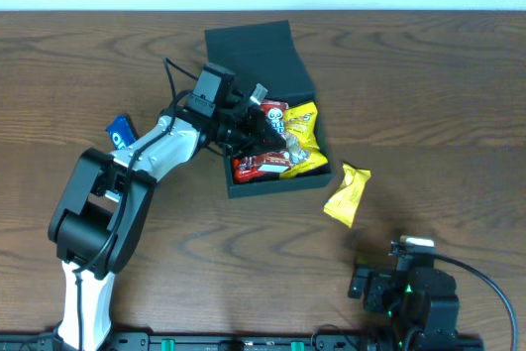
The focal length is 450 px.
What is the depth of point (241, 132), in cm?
79.3
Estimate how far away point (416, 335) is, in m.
0.573
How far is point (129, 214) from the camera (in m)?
0.507
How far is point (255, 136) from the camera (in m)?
0.773
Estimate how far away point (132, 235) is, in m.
0.527
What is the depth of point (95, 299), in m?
0.592
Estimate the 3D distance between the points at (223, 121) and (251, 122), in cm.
5.0
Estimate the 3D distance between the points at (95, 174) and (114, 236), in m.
0.074
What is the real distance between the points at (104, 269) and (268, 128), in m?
0.431
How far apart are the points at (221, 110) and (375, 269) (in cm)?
36.5
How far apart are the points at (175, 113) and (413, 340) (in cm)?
45.7
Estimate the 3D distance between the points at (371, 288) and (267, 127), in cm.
32.7
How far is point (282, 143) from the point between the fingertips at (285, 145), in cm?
1.2
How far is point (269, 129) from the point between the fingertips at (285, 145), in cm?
5.1
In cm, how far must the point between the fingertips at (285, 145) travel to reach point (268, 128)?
5.4
